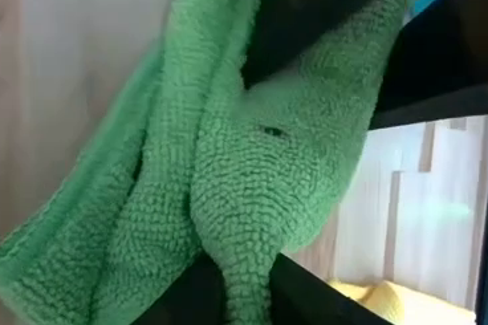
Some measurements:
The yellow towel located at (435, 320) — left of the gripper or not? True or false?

False.

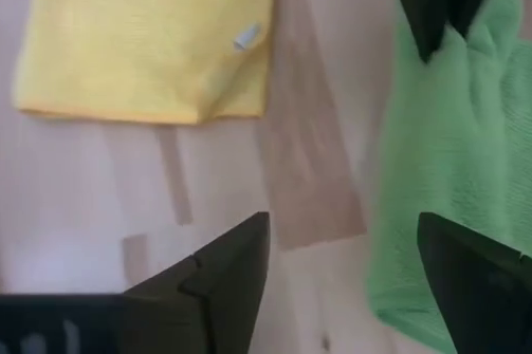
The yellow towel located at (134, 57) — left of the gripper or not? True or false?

True.

